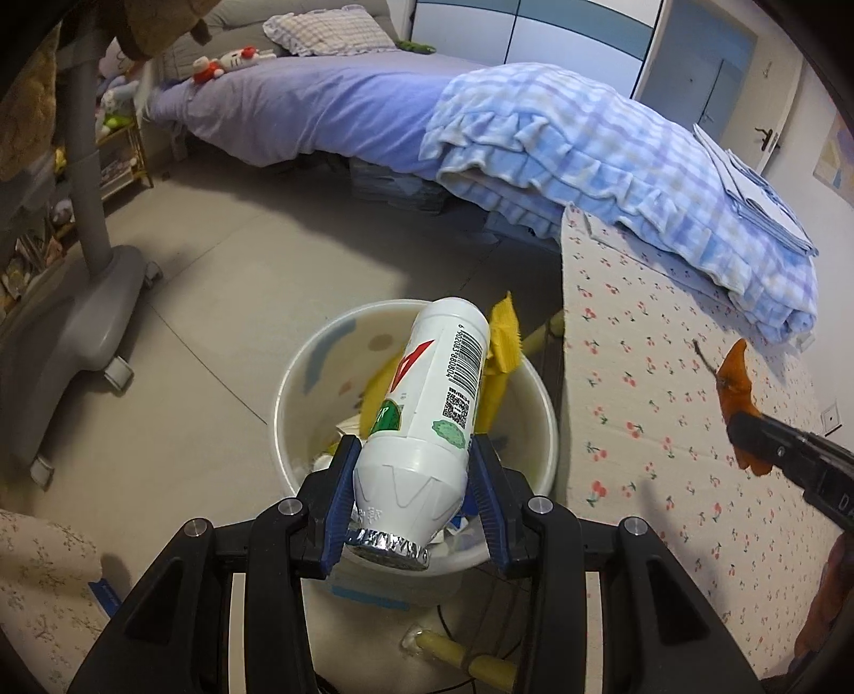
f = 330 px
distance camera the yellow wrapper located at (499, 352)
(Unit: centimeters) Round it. 19 cm.
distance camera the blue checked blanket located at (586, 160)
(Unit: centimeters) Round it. 34 cm.
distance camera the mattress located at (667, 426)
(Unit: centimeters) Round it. 22 cm.
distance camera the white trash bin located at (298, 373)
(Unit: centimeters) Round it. 21 cm.
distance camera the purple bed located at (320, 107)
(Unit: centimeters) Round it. 53 cm.
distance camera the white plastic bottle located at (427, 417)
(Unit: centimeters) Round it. 11 cm.
